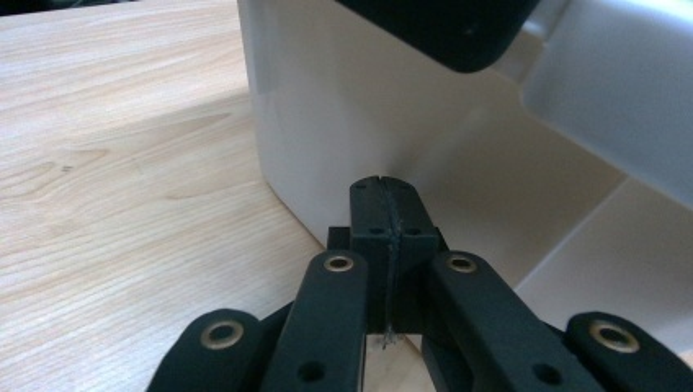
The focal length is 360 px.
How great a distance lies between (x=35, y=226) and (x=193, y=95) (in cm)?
12.1

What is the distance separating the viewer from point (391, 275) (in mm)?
80

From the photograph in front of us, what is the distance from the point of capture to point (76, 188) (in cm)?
18.0

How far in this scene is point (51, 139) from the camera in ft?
0.660

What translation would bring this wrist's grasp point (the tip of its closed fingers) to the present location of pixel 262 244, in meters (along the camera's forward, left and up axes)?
(0.057, 0.050, -0.016)

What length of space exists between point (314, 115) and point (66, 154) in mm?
165

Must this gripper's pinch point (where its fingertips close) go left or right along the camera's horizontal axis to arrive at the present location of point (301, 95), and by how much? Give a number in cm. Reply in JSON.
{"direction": "left", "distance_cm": 2.4}

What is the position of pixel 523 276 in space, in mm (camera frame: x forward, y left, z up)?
(87, -44, -20)

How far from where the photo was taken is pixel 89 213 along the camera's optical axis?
17.2 cm

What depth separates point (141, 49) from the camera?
0.273 m

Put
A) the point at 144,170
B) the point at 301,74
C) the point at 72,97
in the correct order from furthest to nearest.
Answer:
the point at 72,97 > the point at 144,170 > the point at 301,74

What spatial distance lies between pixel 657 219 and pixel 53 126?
27.5 centimetres

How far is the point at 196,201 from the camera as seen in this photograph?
7.21 inches

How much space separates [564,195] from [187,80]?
0.838 feet

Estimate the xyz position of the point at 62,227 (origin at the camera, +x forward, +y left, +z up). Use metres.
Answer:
(0.165, 0.133, -0.015)

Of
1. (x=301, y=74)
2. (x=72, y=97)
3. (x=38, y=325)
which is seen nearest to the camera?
(x=301, y=74)

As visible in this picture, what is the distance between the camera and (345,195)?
133mm

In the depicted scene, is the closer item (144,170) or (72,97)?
(144,170)

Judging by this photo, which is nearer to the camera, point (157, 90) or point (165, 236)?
point (165, 236)

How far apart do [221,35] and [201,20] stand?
3.2cm

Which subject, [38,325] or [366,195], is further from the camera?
[38,325]

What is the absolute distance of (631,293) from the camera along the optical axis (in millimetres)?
72

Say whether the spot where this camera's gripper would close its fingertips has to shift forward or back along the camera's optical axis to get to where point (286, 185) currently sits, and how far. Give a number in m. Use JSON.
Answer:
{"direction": "forward", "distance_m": 0.061}

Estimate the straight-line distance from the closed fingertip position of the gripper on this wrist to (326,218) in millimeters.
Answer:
51

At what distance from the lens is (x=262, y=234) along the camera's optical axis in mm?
175

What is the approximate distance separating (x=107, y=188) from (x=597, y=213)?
0.680 feet

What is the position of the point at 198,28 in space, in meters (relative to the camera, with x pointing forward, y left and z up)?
(0.302, 0.127, 0.144)
